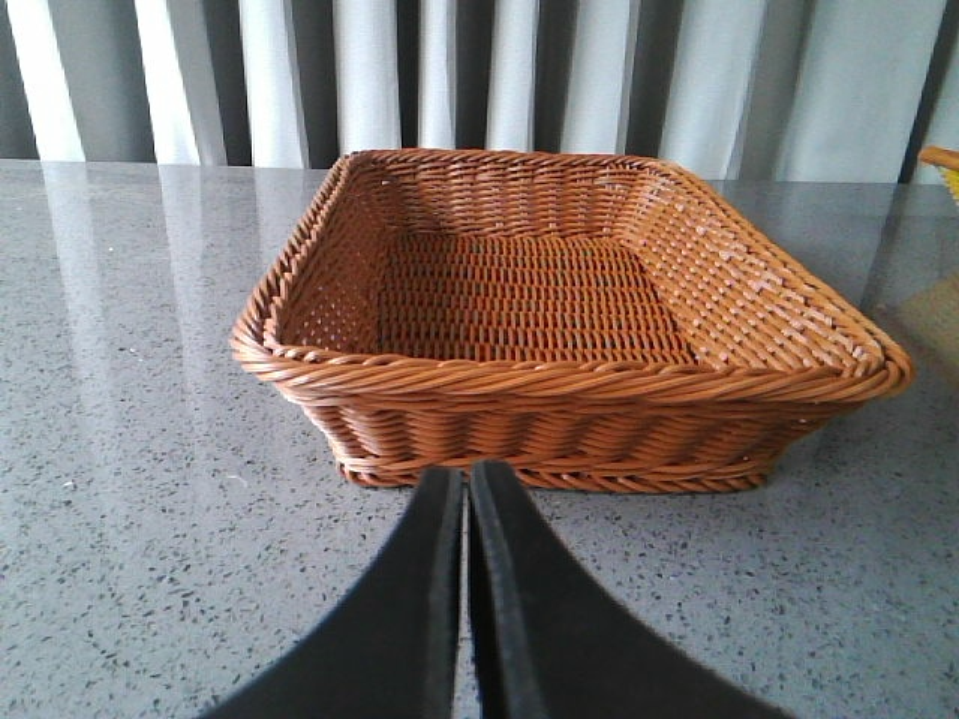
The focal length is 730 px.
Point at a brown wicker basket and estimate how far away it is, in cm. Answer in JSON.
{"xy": [574, 318], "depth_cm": 41.5}
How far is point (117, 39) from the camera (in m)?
0.721
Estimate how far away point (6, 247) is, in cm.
51.4
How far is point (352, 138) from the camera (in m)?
0.749
